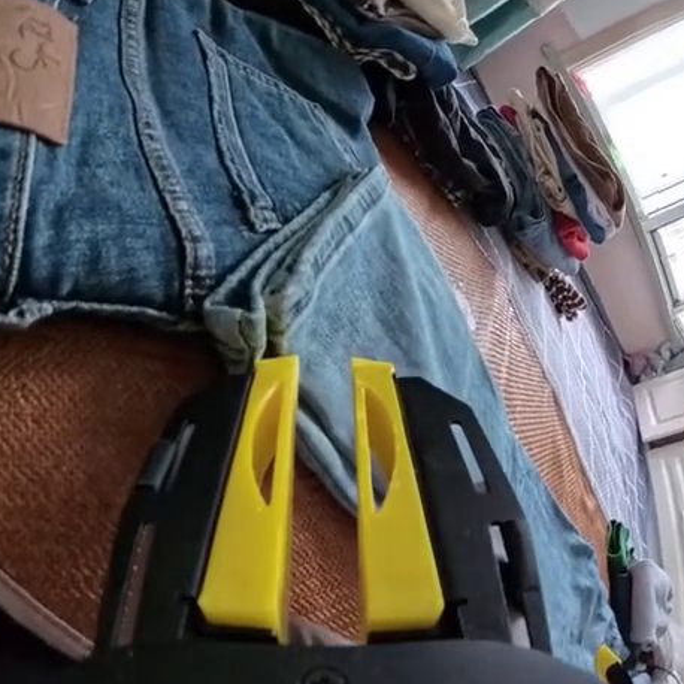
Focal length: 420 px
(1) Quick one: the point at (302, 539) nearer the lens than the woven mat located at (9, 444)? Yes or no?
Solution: No
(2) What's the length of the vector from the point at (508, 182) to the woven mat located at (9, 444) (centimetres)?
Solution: 85.1 cm
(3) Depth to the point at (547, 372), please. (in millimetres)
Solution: Around 983 mm.
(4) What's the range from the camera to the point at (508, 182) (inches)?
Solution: Looks like 29.8 in.
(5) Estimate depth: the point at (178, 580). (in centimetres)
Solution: It's 6.2 cm away.
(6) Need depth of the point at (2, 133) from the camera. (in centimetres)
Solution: Approximately 12.9 cm.
